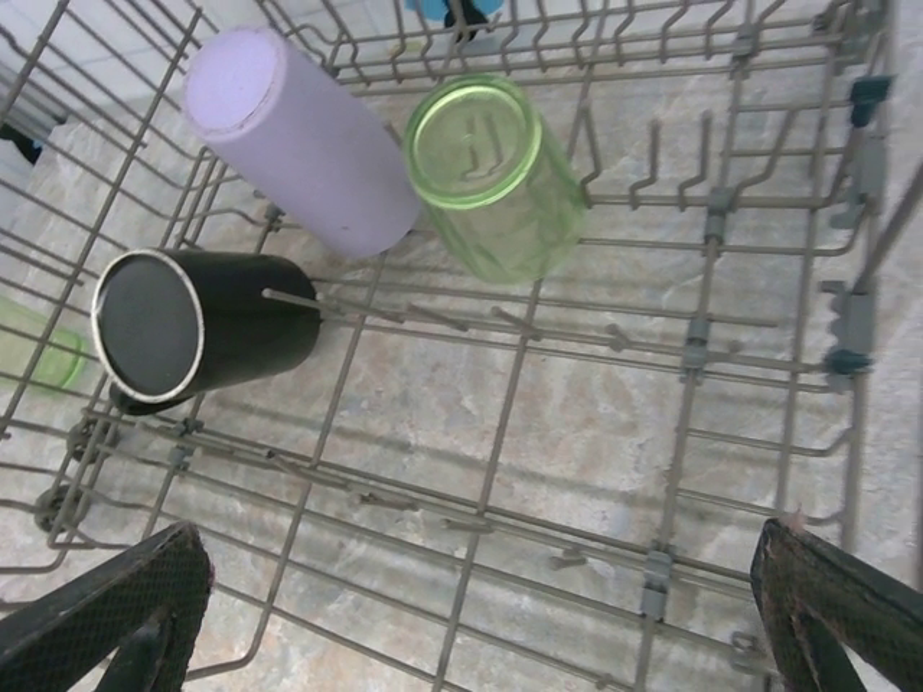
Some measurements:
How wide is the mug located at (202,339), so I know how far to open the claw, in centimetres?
7.6
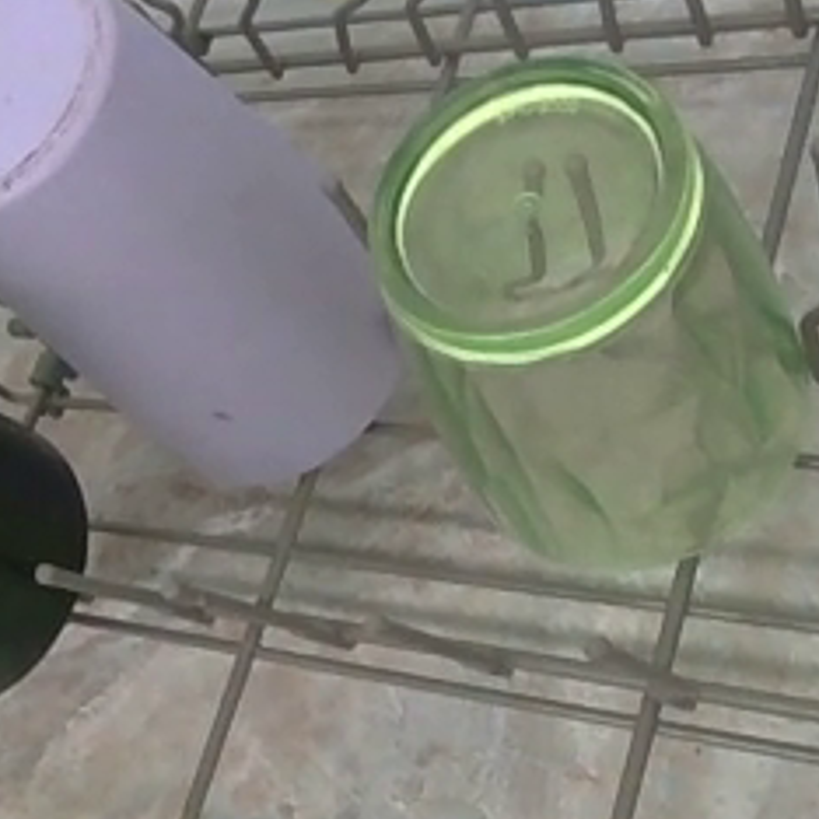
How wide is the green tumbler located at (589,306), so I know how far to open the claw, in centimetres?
6.9
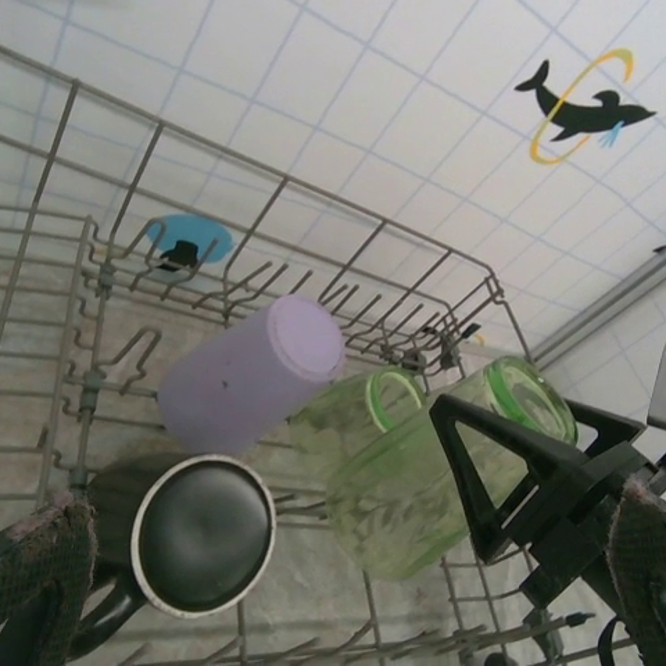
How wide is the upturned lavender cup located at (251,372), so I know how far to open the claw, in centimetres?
7.1
